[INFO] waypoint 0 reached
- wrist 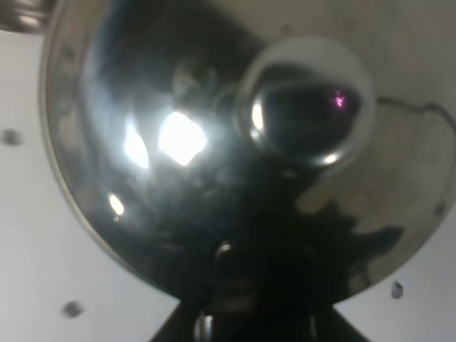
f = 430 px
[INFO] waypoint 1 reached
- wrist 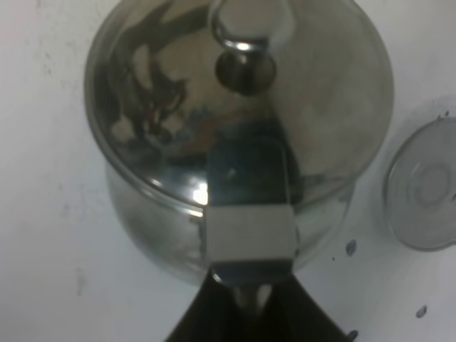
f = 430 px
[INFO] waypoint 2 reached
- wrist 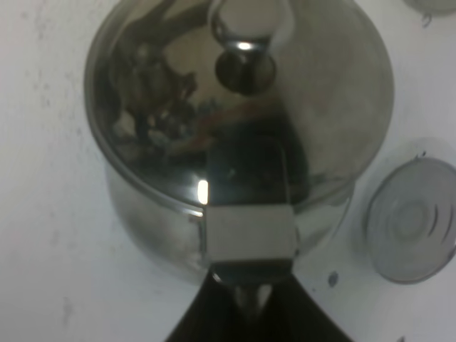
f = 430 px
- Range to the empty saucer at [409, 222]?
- I'd estimate 12.5 inches.
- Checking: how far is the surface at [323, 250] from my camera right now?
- Around 11.7 inches.
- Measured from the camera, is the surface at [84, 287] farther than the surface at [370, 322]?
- No
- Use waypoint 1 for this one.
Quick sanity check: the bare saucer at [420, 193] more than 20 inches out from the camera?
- No
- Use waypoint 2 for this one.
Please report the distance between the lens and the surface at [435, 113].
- About 12.0 inches.
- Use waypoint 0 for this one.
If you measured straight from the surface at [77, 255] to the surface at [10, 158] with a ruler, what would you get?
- Best guess: 2.6 inches.
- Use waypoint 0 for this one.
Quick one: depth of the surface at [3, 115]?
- About 9.6 inches.
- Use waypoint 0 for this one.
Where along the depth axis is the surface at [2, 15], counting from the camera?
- Roughly 9.3 inches from the viewpoint.
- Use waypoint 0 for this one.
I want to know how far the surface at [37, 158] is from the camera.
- Close to 9.7 inches.
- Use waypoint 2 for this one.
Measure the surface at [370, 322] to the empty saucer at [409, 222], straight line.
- They're about 3.2 inches apart.
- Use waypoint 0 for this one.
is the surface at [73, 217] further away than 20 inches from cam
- No
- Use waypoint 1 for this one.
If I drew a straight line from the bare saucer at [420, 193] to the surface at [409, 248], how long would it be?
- They're about 1.6 inches apart.
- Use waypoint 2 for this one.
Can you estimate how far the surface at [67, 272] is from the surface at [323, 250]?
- approx 6.4 inches
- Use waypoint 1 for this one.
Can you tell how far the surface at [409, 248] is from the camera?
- 12.3 inches, roughly.
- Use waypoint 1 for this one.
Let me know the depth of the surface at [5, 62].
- About 8.1 inches from the camera.
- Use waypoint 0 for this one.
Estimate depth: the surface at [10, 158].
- Close to 9.6 inches.
